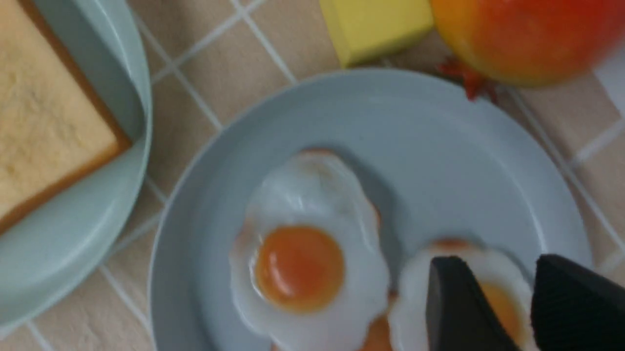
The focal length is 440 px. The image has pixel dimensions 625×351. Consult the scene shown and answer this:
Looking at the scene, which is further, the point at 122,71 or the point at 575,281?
the point at 122,71

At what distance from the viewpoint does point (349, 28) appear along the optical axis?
0.174 metres

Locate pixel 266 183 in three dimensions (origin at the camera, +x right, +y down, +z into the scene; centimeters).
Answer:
(-2.5, 0.0, 20.2)

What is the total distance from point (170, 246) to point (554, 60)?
166 mm

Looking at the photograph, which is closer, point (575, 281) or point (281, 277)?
point (575, 281)

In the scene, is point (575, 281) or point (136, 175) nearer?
point (575, 281)

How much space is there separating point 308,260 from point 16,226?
0.418 feet

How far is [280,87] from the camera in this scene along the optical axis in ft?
0.674

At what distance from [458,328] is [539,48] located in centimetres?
11.5

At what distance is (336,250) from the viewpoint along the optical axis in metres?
0.201

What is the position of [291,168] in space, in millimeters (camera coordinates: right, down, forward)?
(-14, -7, 203)

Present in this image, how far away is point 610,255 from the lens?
21.8cm

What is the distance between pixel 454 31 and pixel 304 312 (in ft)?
0.433

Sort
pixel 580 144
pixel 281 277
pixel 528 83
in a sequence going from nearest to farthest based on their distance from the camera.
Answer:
pixel 528 83
pixel 281 277
pixel 580 144

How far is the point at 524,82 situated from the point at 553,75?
1.1 cm

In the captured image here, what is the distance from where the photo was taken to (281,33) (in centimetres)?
20.6

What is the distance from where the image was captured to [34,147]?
0.178 metres

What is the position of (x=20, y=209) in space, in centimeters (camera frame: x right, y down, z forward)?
(-12.4, 1.1, 18.3)

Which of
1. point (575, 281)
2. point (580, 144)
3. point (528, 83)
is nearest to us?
point (575, 281)

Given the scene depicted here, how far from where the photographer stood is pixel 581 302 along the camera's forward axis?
0.317 feet

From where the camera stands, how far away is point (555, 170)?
19.7cm

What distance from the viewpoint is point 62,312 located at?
19.9 centimetres
